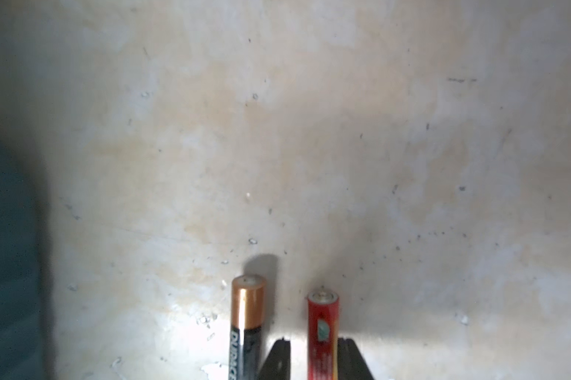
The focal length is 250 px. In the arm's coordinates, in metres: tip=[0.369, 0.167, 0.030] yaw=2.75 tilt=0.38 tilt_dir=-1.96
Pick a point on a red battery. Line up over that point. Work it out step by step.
Red battery: pixel (323, 301)
Where the gripper would land: (314, 355)
Offset right in the picture ≈ 0.004 m
Offset up in the picture ≈ 0.019 m
Picture right, in the arm's axes = (cos(yaw), sin(yaw)) = (cos(2.75), sin(2.75)) = (-0.924, 0.382)
Picture up, in the arm's axes = (-sin(yaw), cos(yaw)) = (-0.382, -0.924)
Move = offset right · picture right + offset up · picture up = 0.004 · (-0.924, 0.382) + 0.019 · (-0.382, -0.924) = (-0.011, -0.016) m
Target = tip + move = (0.369, 0.167) + (-0.011, -0.016) = (0.358, 0.151) m
Length of the move = √((-0.011)² + (-0.016)²) = 0.019 m
Already lined up (within 0.02 m)? 0.019 < 0.02, so yes
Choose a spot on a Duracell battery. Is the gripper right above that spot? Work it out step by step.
Duracell battery: pixel (249, 284)
Where the gripper would land: (314, 355)
Offset right in the picture ≈ -0.026 m
Offset up in the picture ≈ 0.025 m
Picture right, in the arm's axes = (cos(yaw), sin(yaw)) = (cos(2.75), sin(2.75)) = (-0.924, 0.382)
Picture up, in the arm's axes = (-sin(yaw), cos(yaw)) = (-0.382, -0.924)
Move = offset right · picture right + offset up · picture up = -0.026 · (-0.924, 0.382) + 0.025 · (-0.382, -0.924) = (0.014, -0.033) m
Target = tip + move = (0.369, 0.167) + (0.014, -0.033) = (0.383, 0.134) m
Length of the move = √(0.014² + (-0.033)²) = 0.036 m
Lined up (within 0.02 m)? 0.036 ≥ 0.02, so no
